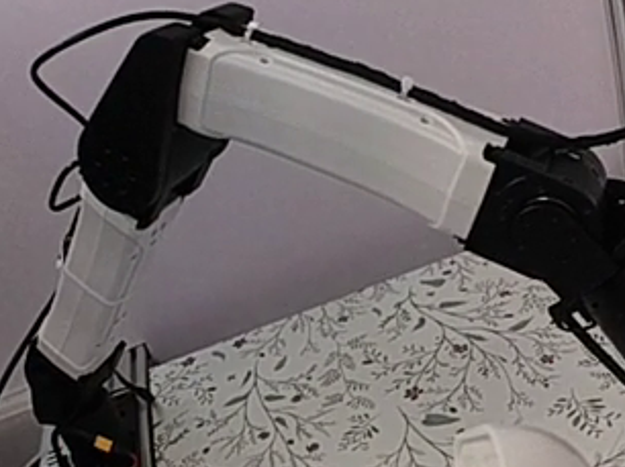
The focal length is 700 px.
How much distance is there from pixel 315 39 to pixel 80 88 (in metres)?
0.28

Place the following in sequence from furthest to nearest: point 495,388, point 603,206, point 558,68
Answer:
point 558,68 → point 495,388 → point 603,206

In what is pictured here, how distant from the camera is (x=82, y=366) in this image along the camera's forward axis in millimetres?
555

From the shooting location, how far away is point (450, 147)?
33.7cm

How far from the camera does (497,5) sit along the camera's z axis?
2.734 ft

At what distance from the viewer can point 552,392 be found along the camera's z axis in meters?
0.56

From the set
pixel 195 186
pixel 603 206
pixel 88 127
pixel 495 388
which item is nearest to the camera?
pixel 603 206

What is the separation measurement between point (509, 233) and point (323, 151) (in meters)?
0.11

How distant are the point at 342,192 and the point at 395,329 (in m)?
0.21

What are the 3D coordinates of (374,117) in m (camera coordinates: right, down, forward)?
(0.031, -0.059, 0.351)

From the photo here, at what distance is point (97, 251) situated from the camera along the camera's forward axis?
1.591 ft

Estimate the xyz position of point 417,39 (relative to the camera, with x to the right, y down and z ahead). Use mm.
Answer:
(125, -238, 824)

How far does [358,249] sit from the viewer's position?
88.5cm

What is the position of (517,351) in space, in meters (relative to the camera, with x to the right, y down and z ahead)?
(0.192, 0.111, 0.627)

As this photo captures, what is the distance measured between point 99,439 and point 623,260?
0.47 meters

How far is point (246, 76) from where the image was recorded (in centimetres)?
36.6

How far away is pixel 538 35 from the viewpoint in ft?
2.82

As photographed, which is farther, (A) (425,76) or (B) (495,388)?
(A) (425,76)

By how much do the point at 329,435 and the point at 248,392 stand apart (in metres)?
0.13

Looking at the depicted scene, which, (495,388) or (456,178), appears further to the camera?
(495,388)

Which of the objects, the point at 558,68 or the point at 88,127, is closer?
the point at 88,127

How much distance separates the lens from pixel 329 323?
78.2 cm

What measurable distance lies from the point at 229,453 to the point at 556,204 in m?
0.41
